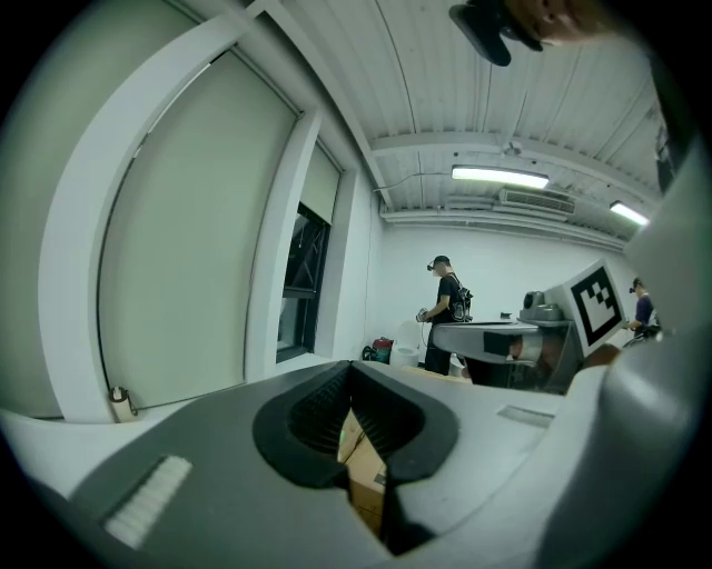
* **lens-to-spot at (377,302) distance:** 9.8ft
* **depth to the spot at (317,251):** 5.8ft
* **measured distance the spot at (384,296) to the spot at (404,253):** 2.8ft
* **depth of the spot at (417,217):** 8.4ft
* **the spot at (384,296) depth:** 9.8ft
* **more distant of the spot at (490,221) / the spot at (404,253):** the spot at (404,253)
